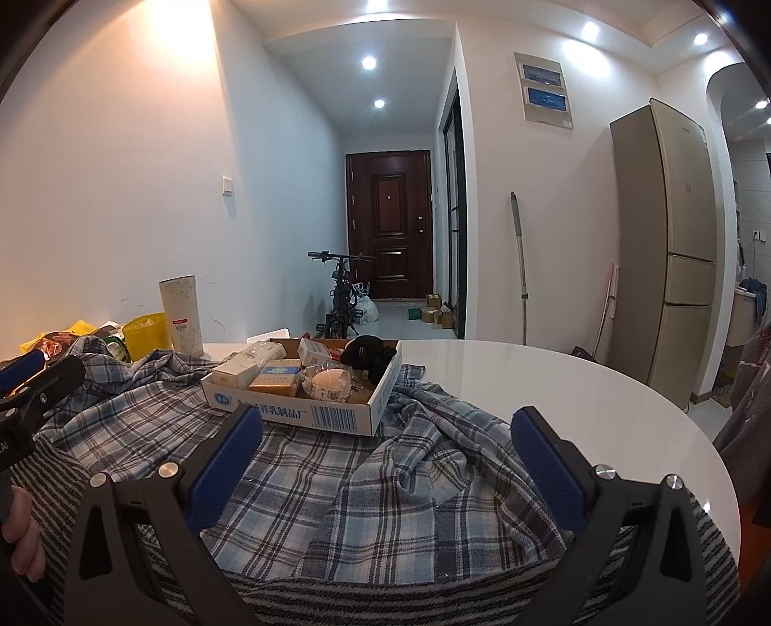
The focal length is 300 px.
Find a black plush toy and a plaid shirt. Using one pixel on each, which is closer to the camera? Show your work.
Black plush toy: pixel (367, 353), depth ~ 38.7 cm
Plaid shirt: pixel (432, 498), depth ~ 20.6 cm
Compare the depths: 20.6 < 38.7
Answer: plaid shirt
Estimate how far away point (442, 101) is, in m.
2.20
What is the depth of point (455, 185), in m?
2.50
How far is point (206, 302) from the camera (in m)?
1.18
